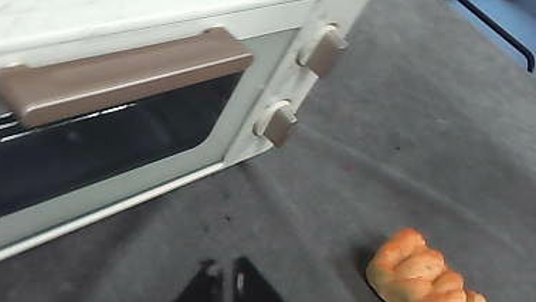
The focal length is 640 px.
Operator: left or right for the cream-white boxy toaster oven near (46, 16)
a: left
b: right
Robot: a
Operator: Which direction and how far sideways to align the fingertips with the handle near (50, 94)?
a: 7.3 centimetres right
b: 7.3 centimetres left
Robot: b
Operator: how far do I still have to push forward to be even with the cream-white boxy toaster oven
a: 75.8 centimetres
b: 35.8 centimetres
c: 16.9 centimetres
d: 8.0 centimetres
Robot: c
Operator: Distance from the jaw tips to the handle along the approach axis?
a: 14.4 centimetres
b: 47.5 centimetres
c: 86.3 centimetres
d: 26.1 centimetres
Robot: a
